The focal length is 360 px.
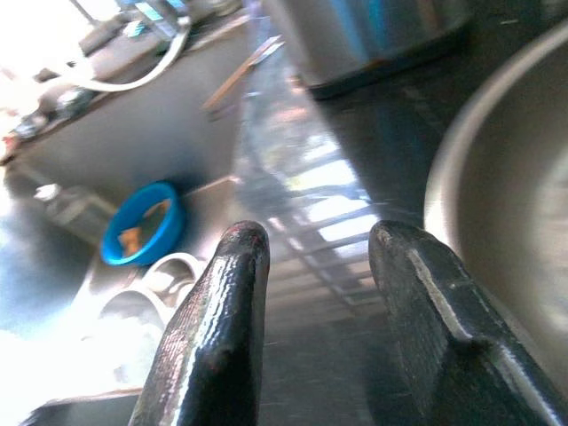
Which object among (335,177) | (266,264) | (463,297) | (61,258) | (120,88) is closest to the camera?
(463,297)

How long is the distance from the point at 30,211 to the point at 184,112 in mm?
348

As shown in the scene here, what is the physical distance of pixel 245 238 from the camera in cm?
8.3

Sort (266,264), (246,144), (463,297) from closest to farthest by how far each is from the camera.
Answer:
(463,297)
(266,264)
(246,144)

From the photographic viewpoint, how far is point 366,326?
0.468 ft

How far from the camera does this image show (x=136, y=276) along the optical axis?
0.592 meters

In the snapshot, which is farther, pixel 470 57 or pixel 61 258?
pixel 61 258

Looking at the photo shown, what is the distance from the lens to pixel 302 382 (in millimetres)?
142

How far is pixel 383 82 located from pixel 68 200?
23.69 inches

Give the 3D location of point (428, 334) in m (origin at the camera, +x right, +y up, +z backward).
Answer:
(0.028, -0.024, -0.066)

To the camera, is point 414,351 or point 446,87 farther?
point 446,87

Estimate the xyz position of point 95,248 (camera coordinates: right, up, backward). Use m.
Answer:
(-0.366, -0.079, -0.688)

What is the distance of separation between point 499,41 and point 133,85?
0.434 metres

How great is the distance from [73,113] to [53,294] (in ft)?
1.032

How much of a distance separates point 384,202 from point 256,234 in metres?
0.105

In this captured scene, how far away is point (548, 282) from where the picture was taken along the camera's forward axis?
0.122 m

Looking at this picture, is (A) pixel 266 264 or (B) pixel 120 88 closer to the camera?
(A) pixel 266 264

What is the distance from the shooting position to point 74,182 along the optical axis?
664mm

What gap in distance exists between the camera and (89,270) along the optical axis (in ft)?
2.167

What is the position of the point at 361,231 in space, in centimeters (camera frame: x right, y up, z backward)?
(3.8, -1.1, -17.0)

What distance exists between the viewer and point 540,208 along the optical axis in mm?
135

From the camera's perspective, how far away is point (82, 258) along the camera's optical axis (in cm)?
67.6

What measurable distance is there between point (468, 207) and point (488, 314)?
8.8 centimetres
